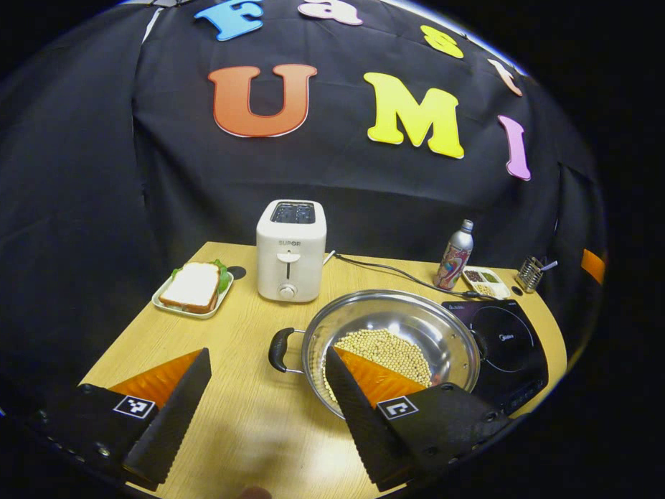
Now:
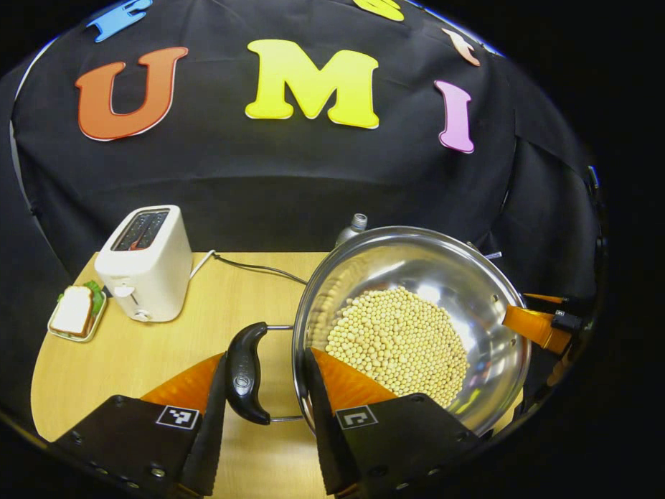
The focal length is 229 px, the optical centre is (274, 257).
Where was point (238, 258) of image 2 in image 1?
[358, 259]
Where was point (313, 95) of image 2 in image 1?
[417, 126]
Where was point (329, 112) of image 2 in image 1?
[429, 142]
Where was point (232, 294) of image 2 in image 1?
[359, 287]
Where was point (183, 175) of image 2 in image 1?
[310, 181]
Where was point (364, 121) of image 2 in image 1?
[454, 152]
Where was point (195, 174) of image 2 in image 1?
[321, 182]
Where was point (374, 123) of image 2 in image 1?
[460, 154]
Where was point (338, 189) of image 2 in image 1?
[436, 208]
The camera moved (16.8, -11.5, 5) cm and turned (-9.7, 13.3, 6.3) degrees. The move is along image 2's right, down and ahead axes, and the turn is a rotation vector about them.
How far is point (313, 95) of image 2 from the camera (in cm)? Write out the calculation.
Match in image 1: (417, 126)
Lens distortion: too large to triangulate
Estimated depth ≈ 43.8 cm
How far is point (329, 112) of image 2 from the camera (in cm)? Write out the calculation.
Match in image 1: (429, 142)
Lens distortion: too large to triangulate
Estimated depth ≈ 47.0 cm
